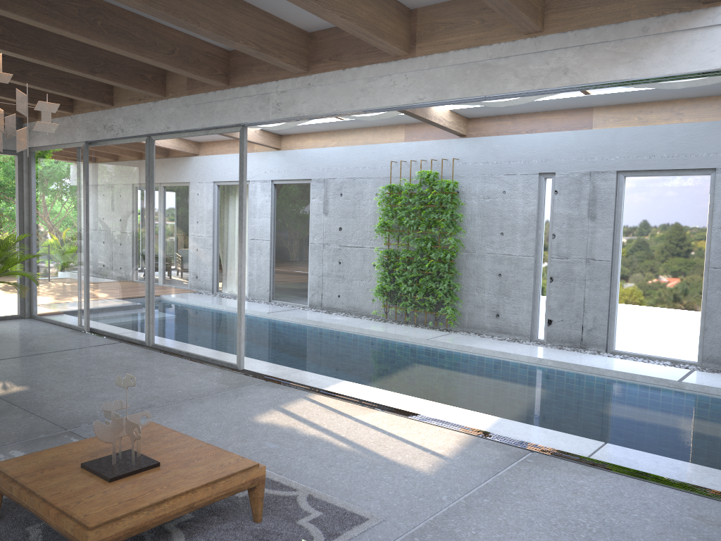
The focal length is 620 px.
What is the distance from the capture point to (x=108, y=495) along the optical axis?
121 inches

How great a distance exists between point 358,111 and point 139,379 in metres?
3.59

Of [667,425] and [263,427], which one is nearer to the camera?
[263,427]

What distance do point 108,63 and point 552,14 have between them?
15.8 ft

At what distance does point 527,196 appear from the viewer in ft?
30.2

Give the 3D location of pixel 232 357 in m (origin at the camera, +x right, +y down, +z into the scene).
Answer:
(-1.48, 1.00, 7.17)

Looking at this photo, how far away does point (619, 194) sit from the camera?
8403mm

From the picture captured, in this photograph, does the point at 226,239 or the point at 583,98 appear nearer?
the point at 226,239

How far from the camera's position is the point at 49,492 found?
10.1 feet

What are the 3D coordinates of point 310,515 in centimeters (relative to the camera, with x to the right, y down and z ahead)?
(-29, 143, 364)

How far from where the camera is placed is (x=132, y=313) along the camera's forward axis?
845 centimetres

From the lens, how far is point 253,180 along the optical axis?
42.4 feet

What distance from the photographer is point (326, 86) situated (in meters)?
5.90

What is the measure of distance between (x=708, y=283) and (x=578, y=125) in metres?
2.74

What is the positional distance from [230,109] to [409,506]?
4680 millimetres

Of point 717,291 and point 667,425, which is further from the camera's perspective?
point 717,291

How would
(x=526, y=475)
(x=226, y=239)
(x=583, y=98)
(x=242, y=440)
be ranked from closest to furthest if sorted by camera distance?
(x=526, y=475), (x=242, y=440), (x=226, y=239), (x=583, y=98)

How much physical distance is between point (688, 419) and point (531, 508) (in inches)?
116

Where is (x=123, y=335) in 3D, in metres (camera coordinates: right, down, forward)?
(-3.27, 0.90, 8.61)

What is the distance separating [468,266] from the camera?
985 centimetres

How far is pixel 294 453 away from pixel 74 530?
2013 millimetres

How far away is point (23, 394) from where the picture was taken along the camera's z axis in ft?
19.4

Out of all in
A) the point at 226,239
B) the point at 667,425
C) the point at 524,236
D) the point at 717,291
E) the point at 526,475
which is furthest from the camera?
the point at 524,236
